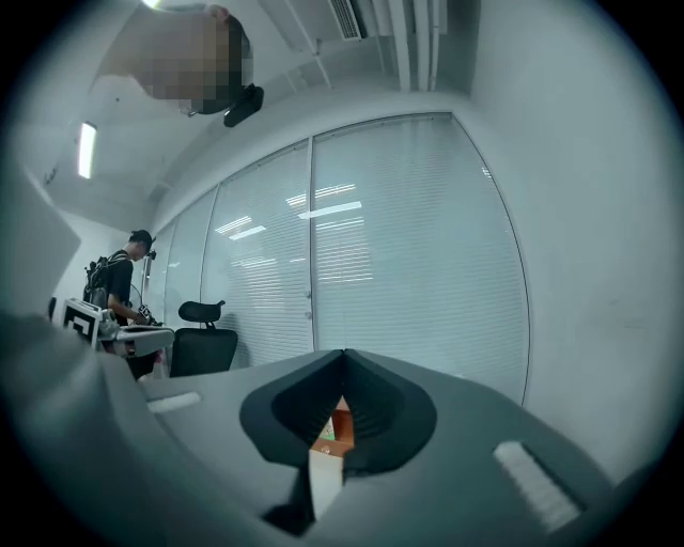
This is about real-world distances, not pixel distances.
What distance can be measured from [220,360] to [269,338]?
1.115 ft

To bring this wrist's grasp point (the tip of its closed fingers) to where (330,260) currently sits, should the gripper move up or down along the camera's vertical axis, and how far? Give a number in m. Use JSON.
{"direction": "up", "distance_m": 0.107}

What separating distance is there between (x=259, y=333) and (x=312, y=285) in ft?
1.525

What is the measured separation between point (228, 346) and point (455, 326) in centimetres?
118.5

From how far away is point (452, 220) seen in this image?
643 mm

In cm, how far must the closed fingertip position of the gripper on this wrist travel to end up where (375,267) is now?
64.3

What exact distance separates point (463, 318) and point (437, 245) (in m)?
0.339

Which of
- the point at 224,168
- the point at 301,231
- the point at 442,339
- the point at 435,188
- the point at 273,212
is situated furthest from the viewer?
the point at 224,168

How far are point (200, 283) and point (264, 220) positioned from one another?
85.0cm

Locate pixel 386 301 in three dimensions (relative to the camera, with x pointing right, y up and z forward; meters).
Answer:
(0.190, -0.137, 0.690)

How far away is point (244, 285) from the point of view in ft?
3.127

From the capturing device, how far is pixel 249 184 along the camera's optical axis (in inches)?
43.46

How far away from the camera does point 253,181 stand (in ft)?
3.596

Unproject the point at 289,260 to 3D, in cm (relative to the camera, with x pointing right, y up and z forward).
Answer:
(-30.2, 6.0, 87.2)

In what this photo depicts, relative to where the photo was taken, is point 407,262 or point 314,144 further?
point 314,144

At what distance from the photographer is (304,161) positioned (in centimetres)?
96.3

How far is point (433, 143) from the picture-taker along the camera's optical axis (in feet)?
2.344

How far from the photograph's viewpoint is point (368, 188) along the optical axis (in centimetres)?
79.5

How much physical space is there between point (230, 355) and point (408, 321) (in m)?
0.978

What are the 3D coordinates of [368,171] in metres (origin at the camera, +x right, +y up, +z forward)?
(0.139, 0.554, 0.810)

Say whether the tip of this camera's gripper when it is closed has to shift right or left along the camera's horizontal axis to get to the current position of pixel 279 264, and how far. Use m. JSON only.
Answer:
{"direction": "left", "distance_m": 0.359}

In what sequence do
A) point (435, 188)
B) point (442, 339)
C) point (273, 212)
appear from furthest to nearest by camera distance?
point (273, 212), point (435, 188), point (442, 339)

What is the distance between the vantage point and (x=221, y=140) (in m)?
1.424

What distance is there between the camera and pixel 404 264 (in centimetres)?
68.8

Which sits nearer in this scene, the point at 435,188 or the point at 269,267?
the point at 435,188

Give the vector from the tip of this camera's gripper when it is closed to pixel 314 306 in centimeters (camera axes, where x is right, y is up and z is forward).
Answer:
(-13.6, -12.4, 68.5)

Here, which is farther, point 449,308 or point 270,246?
point 270,246
